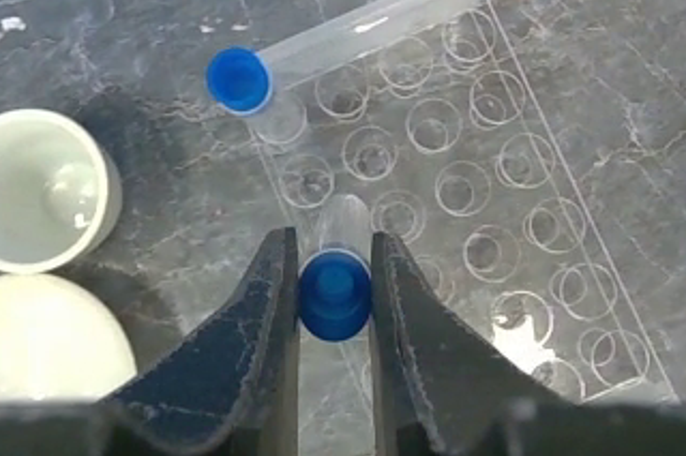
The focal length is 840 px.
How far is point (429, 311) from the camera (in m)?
0.105
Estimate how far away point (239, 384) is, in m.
0.083
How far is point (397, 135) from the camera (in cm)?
26.0
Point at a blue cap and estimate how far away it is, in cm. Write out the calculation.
Pixel: (337, 285)
Endpoints: (334, 251), (334, 341)
Apparent size = 341 - 251 = 90 px
Actual size: about 1.4 cm
Depth = focal length * actual size / apparent size = 840 * 1.4 / 90 = 13.1 cm
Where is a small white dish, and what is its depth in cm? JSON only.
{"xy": [22, 337], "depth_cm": 24.0}
